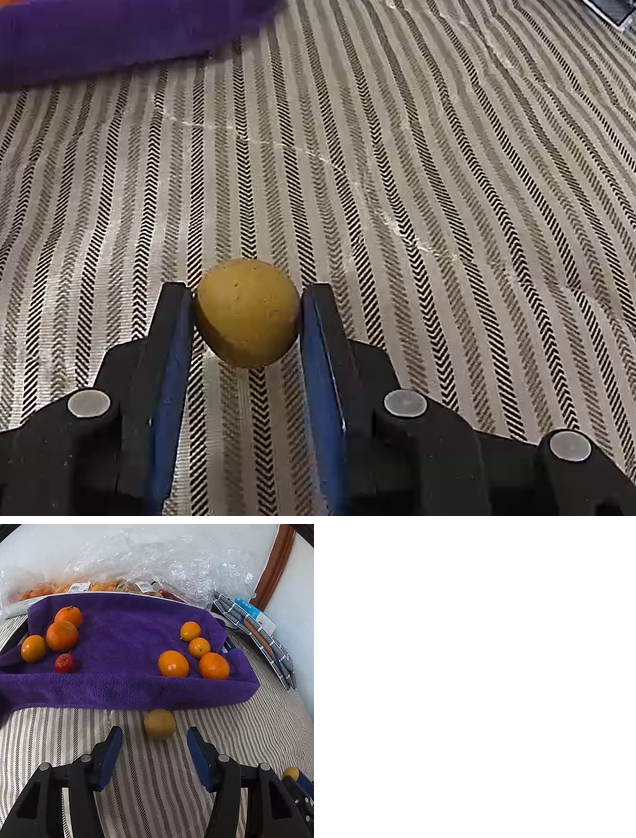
Question: Figure out whether the spot at x=163, y=462 or the spot at x=381, y=171 is nearer the camera.
Answer: The spot at x=163, y=462

Question: How far does the camera sit from the towel seen at x=23, y=36?
Answer: 185 mm

Question: please estimate depth for the spot at x=145, y=195
Answer: 174 mm

Question: The striped tablecloth seen at x=503, y=223 from the towel seen at x=23, y=36, distance?
Answer: 195 mm

Question: Check whether the spot at x=436, y=40 lies at a greater depth than the spot at x=571, y=257.
Answer: Yes

Question: How much is the distance from the spot at x=520, y=71 to the spot at x=145, y=195?
Answer: 161 mm

